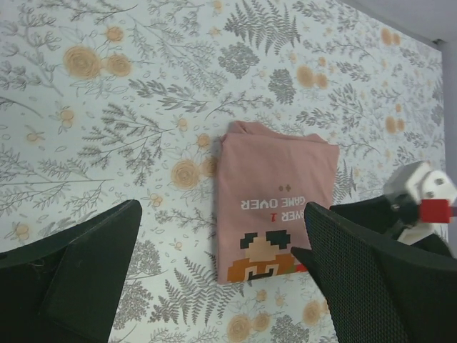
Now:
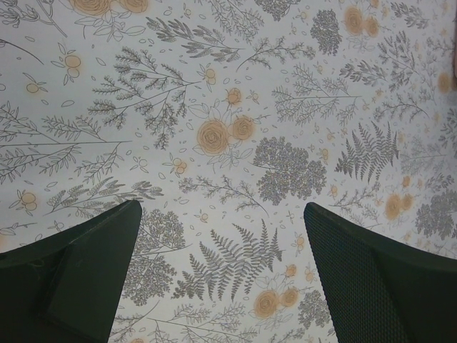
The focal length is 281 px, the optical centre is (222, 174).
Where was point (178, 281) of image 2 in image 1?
[155, 305]
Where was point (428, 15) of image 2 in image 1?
[369, 71]
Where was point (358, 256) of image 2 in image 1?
on the gripper
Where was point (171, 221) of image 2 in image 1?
[148, 249]
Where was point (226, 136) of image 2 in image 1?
[197, 173]
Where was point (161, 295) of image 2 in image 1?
[138, 319]
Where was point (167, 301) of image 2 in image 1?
[144, 325]
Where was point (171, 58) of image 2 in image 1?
[149, 110]
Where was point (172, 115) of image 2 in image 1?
[149, 157]
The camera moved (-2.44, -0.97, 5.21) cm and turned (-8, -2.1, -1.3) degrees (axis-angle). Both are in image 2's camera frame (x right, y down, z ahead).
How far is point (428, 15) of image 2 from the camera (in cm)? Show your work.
In image 1: (369, 71)
Lens distortion: small
Corrected for the turn = (369, 71) rotated by (8, 2.1, 1.3) degrees = (395, 25)
Parallax in x = 395 - 428 = -33 px
Pixels from centre = 395 - 222 = 173 px
Depth = (focal length * move right - pixels from centre * move ahead) / parallax = (281 * (-2.44) - 173 * 5.21) / (-33) = (-685.64 - 901.33) / (-33) = -1586.97 / (-33) = 48.1 cm
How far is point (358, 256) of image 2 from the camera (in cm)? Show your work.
In image 1: it moves with the camera, so can't triangulate
Depth by eye ~ 9.0 cm
